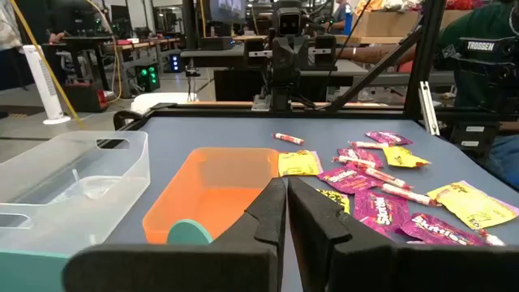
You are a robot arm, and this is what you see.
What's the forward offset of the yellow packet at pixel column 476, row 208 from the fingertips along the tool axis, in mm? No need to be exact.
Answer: 208 mm.
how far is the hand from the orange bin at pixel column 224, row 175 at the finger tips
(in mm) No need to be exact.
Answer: 303 mm.
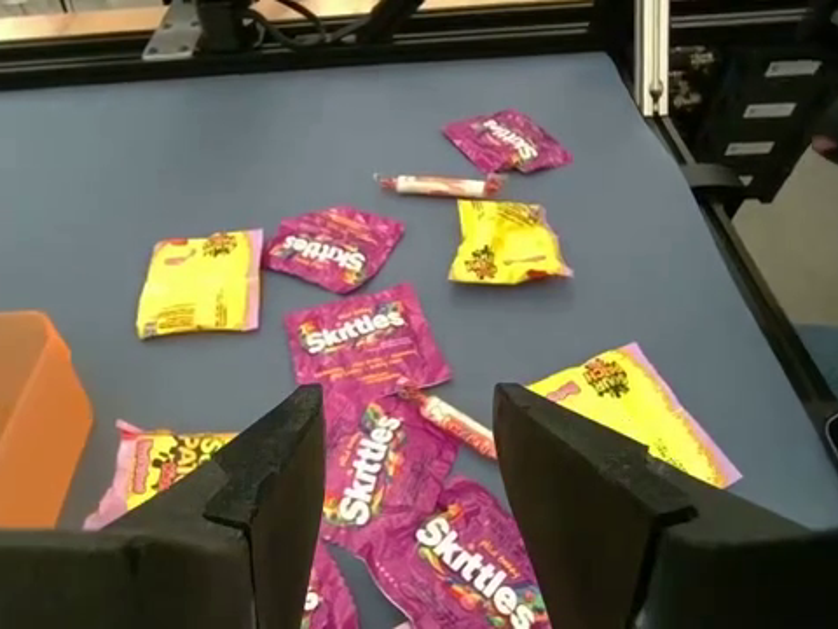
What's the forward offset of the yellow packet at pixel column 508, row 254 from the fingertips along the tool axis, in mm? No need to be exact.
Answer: 244 mm.
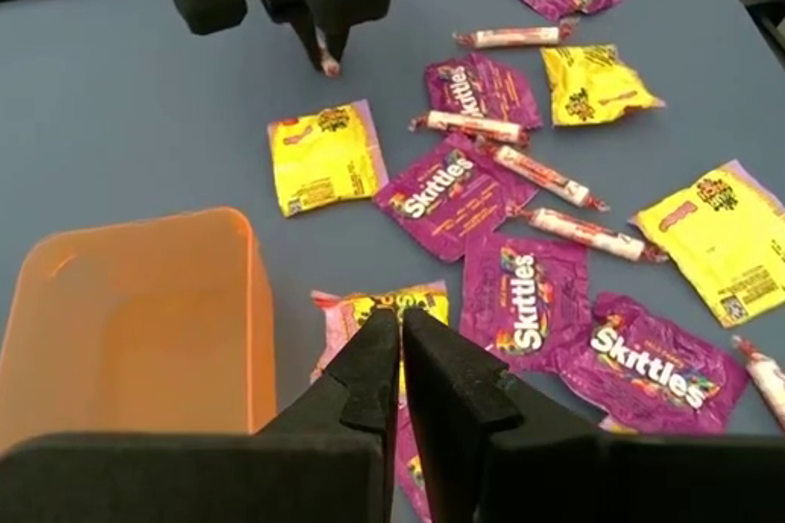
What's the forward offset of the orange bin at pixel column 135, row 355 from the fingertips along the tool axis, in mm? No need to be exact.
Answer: 163 mm.
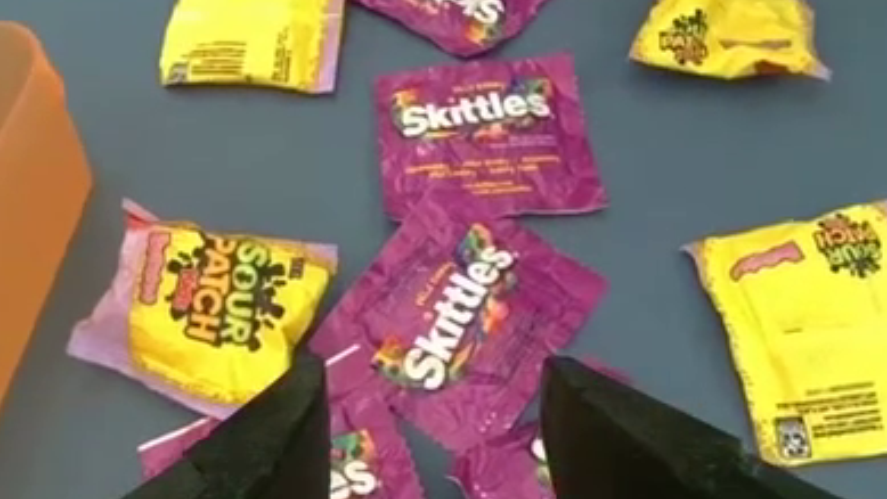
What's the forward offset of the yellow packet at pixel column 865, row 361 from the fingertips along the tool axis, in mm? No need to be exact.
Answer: 114 mm.
